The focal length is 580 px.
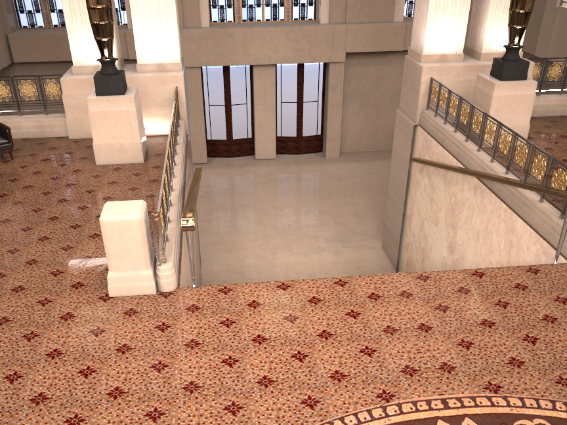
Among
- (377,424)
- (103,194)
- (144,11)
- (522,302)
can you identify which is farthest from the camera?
(144,11)

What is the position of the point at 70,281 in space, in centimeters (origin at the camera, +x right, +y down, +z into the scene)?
(-212, 68, 568)

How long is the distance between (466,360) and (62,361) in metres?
3.27

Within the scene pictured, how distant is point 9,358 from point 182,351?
1.42 m

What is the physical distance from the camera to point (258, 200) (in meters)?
15.0

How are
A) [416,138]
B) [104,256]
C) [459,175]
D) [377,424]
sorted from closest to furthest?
[377,424]
[104,256]
[459,175]
[416,138]

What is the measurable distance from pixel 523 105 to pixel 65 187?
6.81 m

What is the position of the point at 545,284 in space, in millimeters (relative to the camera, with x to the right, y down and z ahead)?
(2530, 704, 5619)

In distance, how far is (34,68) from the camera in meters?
16.2

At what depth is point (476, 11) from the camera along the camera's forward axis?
1058 centimetres

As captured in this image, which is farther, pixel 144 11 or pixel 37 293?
pixel 144 11

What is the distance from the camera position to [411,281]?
5683 millimetres

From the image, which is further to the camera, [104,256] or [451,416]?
[104,256]

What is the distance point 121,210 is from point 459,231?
537 cm

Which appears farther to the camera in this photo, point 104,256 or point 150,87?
point 150,87

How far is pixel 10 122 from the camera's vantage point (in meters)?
9.74

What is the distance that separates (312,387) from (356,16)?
13947 mm

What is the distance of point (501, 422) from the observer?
13.0 ft

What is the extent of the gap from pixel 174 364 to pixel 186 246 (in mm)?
2695

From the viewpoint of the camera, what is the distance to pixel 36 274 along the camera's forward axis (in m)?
5.79

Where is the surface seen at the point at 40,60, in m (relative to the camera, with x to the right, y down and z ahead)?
(-6.37, -3.94, 15.64)

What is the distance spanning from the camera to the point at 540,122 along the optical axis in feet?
34.4

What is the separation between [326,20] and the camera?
54.1 feet
